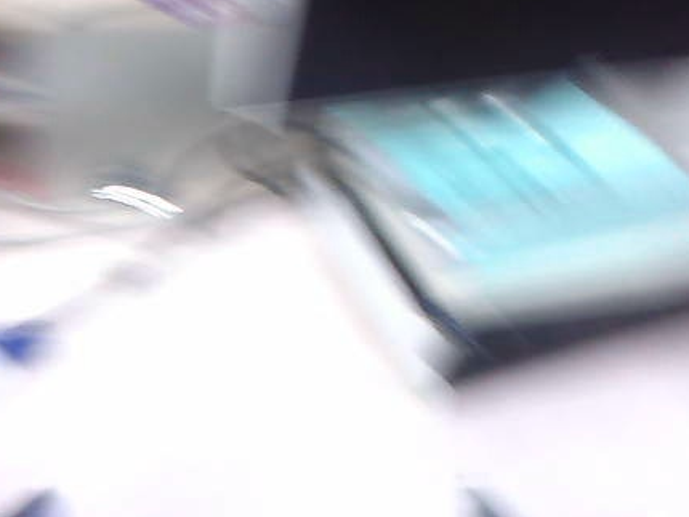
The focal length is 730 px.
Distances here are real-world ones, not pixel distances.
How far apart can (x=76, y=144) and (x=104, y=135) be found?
23 mm

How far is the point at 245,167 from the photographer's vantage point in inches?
24.75

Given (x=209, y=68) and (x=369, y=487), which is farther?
(x=209, y=68)

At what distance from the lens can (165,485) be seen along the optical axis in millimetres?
413

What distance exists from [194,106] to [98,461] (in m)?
0.280

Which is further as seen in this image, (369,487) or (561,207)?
(561,207)

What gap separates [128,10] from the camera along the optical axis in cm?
51.8

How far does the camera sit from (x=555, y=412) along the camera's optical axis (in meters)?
0.507

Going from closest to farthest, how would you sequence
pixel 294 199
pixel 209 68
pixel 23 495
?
pixel 23 495 → pixel 209 68 → pixel 294 199

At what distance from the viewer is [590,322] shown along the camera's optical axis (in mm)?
525

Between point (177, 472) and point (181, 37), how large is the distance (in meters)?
0.303

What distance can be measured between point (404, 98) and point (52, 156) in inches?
11.48

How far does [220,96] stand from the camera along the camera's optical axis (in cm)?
56.9

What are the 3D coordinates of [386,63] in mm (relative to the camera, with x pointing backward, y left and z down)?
(-399, -24, -109)

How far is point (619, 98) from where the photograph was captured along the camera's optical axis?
31.70 inches

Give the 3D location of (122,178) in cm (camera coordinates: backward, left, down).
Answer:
(-59.0, 18.2, -6.6)

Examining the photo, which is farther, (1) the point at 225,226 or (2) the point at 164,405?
(1) the point at 225,226

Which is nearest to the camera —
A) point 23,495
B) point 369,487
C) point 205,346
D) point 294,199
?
point 23,495

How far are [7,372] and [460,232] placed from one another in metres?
0.294

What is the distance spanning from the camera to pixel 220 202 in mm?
619

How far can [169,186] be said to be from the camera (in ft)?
1.995

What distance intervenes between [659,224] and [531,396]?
0.524 feet

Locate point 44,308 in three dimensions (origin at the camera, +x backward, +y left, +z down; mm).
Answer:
(-496, 205, 34)
